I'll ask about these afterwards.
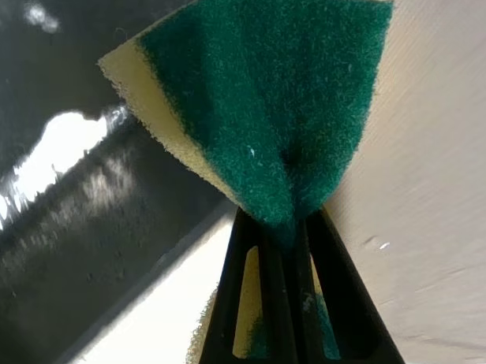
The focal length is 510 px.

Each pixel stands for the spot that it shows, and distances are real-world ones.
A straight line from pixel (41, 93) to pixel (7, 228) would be 8.8 centimeters long.
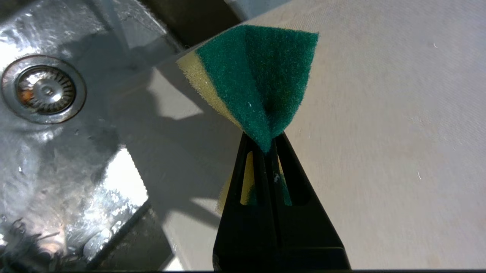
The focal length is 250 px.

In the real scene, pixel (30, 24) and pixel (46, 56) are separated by 4.8 centimeters, point to point.
